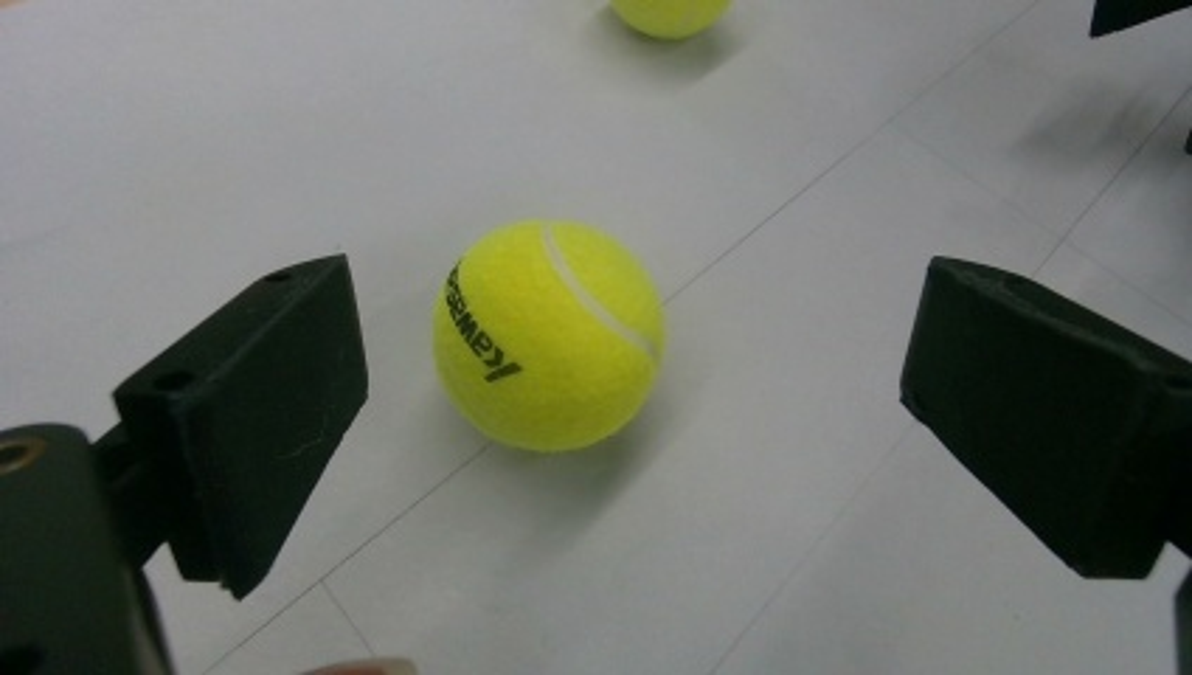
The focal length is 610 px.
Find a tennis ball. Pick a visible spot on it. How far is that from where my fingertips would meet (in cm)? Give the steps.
Where the fingertips would meet: pixel (623, 311), depth ~ 10.8 cm
Tennis ball: pixel (549, 307), depth ~ 15.1 cm
Ahead = object depth - fingertip depth = 15.1 - 10.8 = 4.3 cm
Right of the fingertips ~ -1.6 cm
Down from the fingertips ~ -0.3 cm
Total distance = sqrt(ahead**2 + right**2 + down**2) = sqrt(4.3**2 + (-1.6)**2 + (-0.3)**2) = 4.6 cm
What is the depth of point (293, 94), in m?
0.265
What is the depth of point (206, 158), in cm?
24.2
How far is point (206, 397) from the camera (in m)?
0.061
